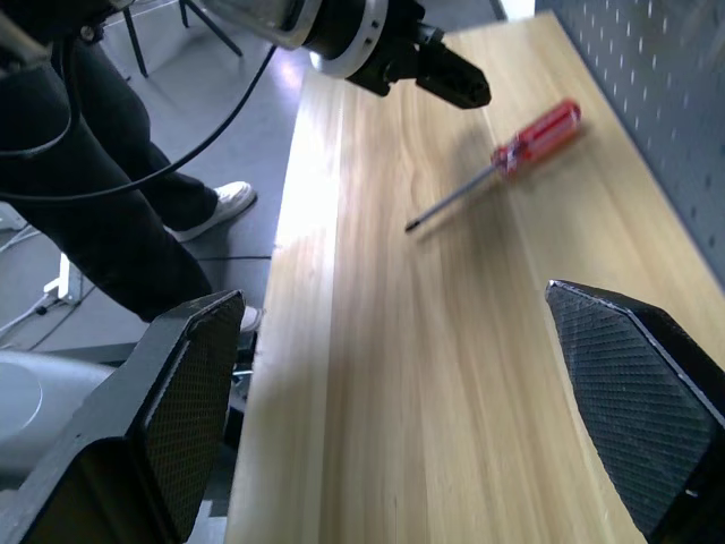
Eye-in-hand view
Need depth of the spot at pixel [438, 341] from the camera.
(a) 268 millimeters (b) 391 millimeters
a
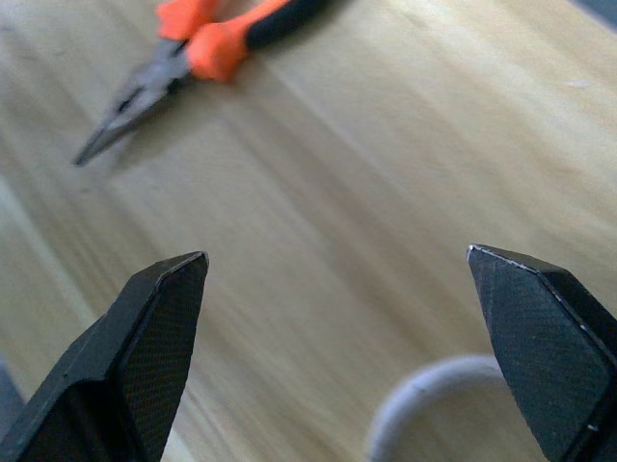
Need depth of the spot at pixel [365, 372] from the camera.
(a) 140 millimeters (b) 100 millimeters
a
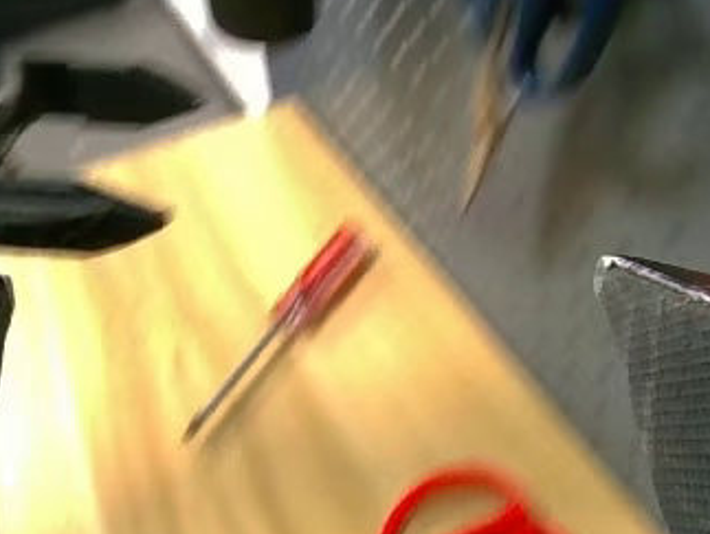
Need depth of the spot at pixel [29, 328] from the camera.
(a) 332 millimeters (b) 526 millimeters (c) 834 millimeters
b
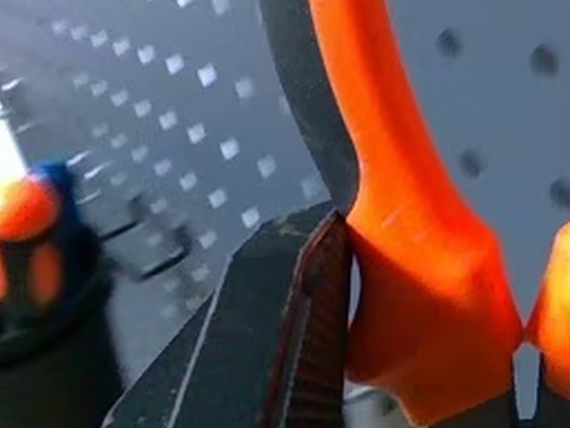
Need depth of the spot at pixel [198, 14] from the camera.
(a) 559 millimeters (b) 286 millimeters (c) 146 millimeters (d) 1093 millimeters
b
